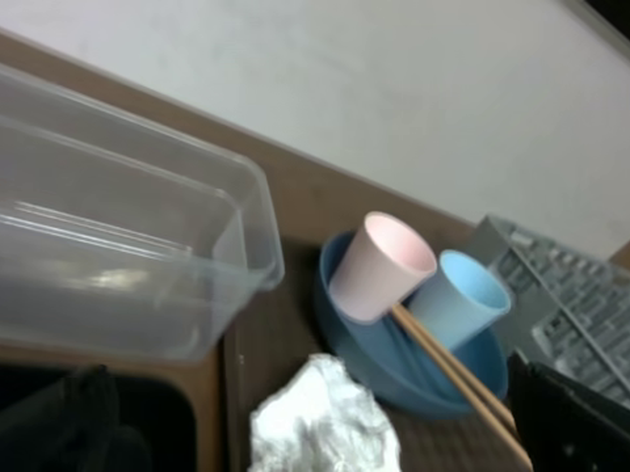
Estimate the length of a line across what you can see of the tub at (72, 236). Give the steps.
True size ~ 15.9 cm
Edges: (62, 347), (91, 98)
Size in the image = sqrt((91 - 62)**2 + (347 - 98)**2) = 251 px
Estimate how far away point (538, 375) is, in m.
0.09
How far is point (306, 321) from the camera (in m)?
0.37
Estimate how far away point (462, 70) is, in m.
0.61
